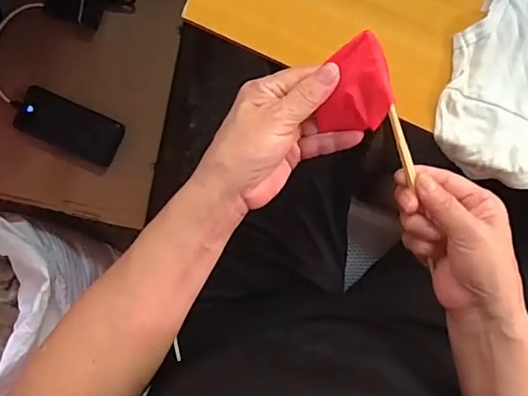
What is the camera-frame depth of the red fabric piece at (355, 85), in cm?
35.2
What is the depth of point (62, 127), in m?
0.738
